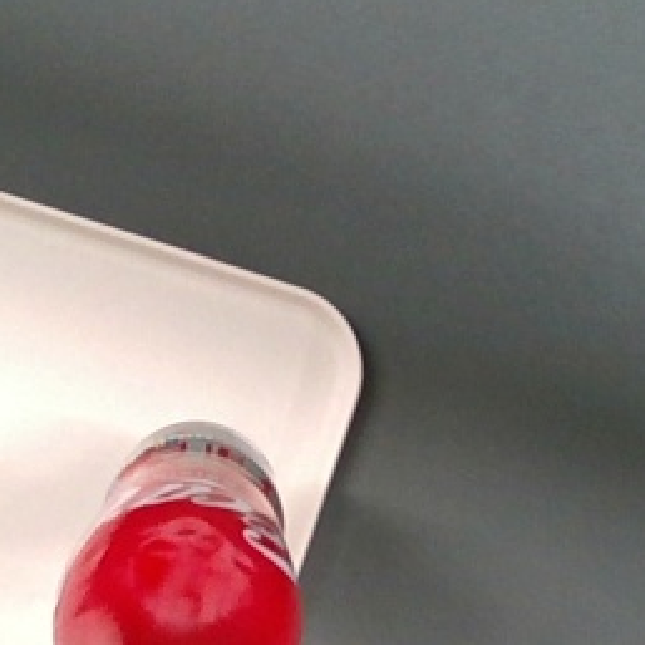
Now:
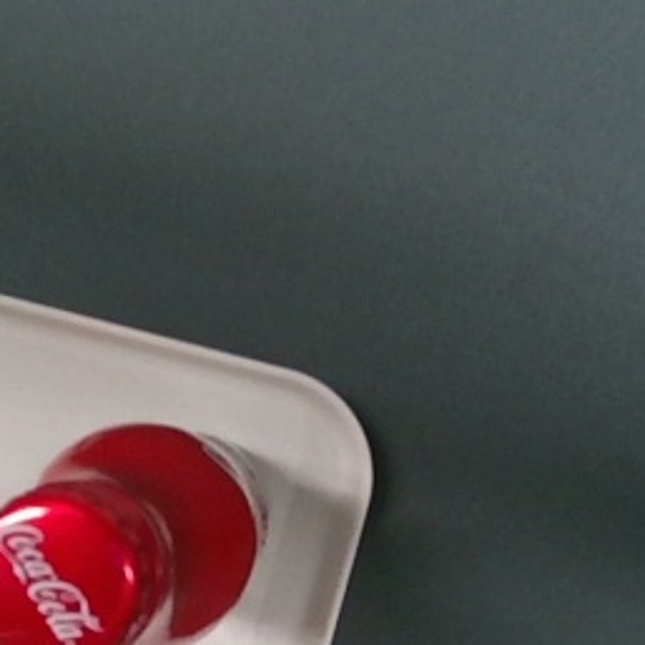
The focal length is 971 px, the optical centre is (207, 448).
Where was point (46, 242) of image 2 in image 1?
[107, 173]
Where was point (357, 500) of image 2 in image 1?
[346, 398]
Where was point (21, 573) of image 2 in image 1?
moved
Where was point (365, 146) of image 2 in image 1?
[372, 110]
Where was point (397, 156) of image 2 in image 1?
[398, 119]
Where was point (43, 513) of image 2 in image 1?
moved
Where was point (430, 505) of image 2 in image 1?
[405, 405]
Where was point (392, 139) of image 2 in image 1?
[394, 105]
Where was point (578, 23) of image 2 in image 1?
[553, 18]
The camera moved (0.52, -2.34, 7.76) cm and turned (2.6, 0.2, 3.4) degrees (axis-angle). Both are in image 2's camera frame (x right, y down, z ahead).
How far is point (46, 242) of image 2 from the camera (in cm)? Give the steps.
Same point in image 1: (107, 173)
Lens distortion: small
With the camera's turn undone = (107, 173) rotated by (-2.6, -0.2, -3.4) degrees = (90, 226)
Disparity in x = 90 - 46 = 44 px
Pixels from centre = 90 - 207 = -117 px
Depth = (focal length · move right - pixels from centre · move ahead) / disparity = (971 · 0.52 - (-117) · 7.76) / 44 = (504.92 - (-907.92)) / 44 = 1412.84 / 44 = 32.1 cm
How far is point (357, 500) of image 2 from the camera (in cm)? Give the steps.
Same point in image 1: (346, 398)
Lens distortion: small
With the camera's turn undone = (346, 398) rotated by (-2.6, -0.2, -3.4) degrees = (340, 434)
Disparity in y = 434 - 500 = -66 px
Pixels from centre = 434 - 448 = -14 px
Depth = (focal length · move down - pixels from centre · move ahead) / disparity = (971 · (-2.34) - (-14) · 7.76) / (-66) = (-2272.14 - (-108.64)) / (-66) = -2163.5 / (-66) = 32.8 cm
